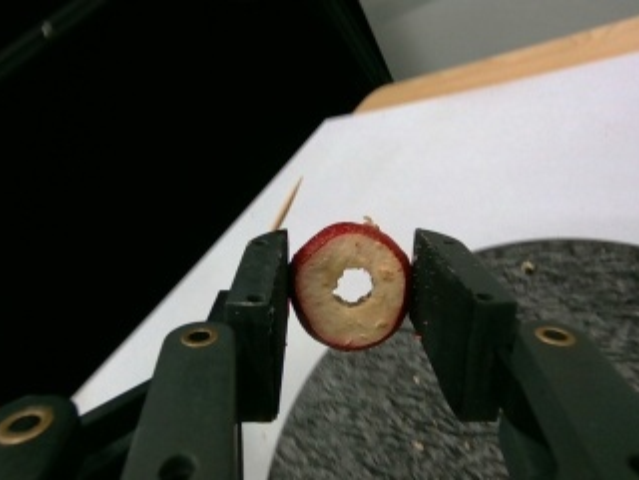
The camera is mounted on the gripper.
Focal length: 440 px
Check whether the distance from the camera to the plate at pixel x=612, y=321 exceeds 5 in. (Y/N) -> Y.
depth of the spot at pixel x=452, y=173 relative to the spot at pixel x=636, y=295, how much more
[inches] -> 6.5 in.
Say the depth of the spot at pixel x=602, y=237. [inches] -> 8.5 in.
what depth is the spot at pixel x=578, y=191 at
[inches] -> 9.7 in.
